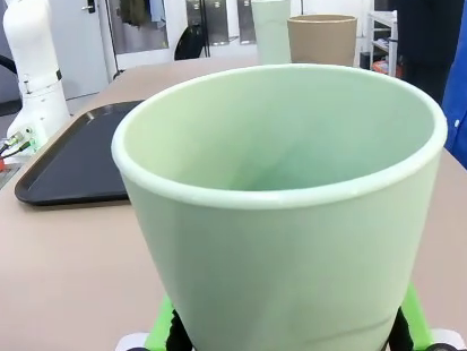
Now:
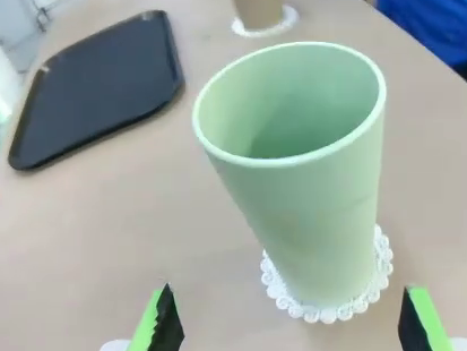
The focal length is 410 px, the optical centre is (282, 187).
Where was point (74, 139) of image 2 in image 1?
[86, 191]
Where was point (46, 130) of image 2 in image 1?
[65, 173]
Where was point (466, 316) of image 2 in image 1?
out of view
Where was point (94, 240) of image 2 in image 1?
[59, 301]
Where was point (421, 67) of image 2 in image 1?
out of view
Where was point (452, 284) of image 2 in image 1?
out of view
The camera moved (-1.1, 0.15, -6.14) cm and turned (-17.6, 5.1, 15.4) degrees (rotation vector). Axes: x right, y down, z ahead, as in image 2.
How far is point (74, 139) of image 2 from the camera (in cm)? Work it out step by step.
Match in image 1: (86, 191)
Lens distortion: too large to triangulate
Depth ≈ 46.8 cm
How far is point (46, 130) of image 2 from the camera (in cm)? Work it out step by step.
Match in image 1: (65, 173)
Lens distortion: too large to triangulate
Depth ≈ 50.1 cm
